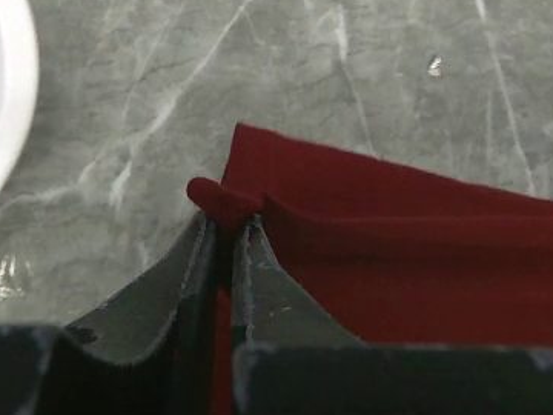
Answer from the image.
**Question:** Q: distance between the spot at (68, 212) and the spot at (83, 217), in centimeters?
**Answer:** 0.7 centimetres

**Question:** So which is further, the spot at (99, 295) or the spot at (275, 45)?
**Answer:** the spot at (275, 45)

**Question:** Judging from the image, how far is the spot at (275, 45) from the spot at (229, 37), in centimeters?
**Answer:** 2.5 centimetres

**Question:** For this image, is the spot at (229, 37) less than 70 centimetres away from the camera?
**Answer:** yep

**Question:** What's the camera depth reading for the spot at (74, 134), in centimeters?
**Answer:** 26.6 centimetres

**Question:** Depth to the spot at (83, 217), please. Answer in centimeters.
**Answer:** 26.5 centimetres

**Question:** Work out how far the spot at (74, 134) is from the spot at (225, 65). Answer in centimeters.
**Answer:** 8.1 centimetres

